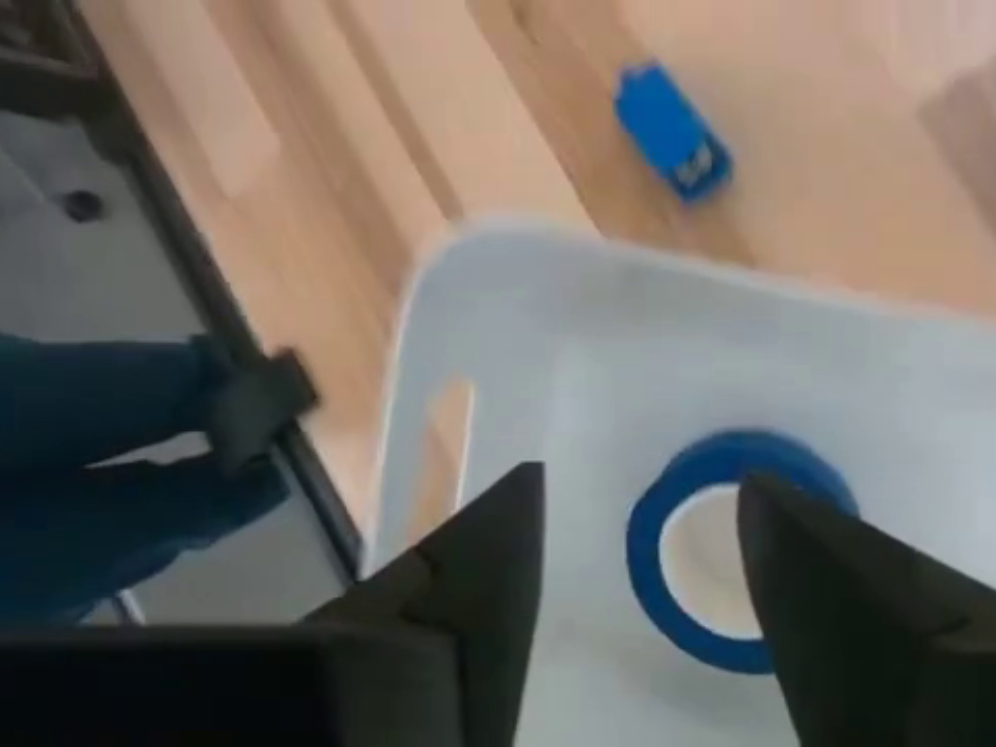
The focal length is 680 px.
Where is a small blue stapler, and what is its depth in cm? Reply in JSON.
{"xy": [667, 133], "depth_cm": 17.8}
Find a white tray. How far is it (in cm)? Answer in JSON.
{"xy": [994, 418], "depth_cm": 17.8}
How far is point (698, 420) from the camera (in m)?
0.206
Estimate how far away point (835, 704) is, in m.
0.074
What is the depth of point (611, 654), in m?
0.224
